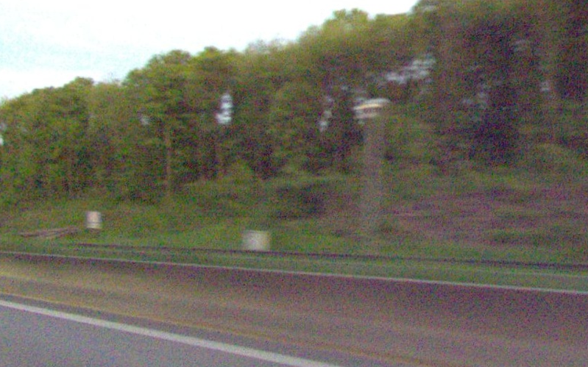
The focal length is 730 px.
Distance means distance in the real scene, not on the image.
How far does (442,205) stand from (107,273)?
31.7 meters

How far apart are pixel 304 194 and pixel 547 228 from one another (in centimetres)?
2019

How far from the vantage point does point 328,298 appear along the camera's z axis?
868 centimetres

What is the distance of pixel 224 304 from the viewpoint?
10.3 meters

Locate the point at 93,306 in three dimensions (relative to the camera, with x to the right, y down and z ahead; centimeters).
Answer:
(-321, 199, 1301)

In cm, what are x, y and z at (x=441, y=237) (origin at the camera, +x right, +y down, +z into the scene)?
(796, 283, 3884)

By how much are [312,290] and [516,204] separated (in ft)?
102

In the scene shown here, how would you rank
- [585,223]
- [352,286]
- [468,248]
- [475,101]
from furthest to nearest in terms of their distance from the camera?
1. [475,101]
2. [468,248]
3. [585,223]
4. [352,286]

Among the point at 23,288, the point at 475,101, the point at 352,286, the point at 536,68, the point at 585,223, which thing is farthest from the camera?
the point at 475,101

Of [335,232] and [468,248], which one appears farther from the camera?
[335,232]

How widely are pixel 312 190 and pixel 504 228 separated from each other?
17.2m

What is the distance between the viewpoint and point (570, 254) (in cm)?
3063

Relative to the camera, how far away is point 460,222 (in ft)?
130

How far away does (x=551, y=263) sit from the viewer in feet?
99.7

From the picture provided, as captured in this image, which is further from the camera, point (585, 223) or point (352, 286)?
point (585, 223)

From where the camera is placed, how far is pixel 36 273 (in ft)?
51.1

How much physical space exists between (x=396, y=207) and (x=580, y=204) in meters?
13.3

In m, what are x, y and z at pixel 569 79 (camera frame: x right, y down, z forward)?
(27.84, -10.42, 70.94)

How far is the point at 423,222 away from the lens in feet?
136

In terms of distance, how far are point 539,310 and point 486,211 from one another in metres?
34.0

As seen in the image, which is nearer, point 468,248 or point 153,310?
point 153,310

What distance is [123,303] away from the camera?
12362mm

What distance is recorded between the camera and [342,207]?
161ft
